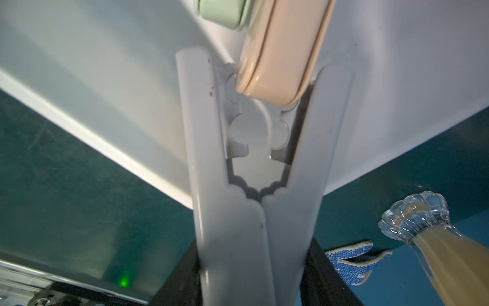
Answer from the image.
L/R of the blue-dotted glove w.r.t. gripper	right
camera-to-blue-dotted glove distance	12.4 inches
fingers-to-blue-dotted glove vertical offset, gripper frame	down 9.7 inches
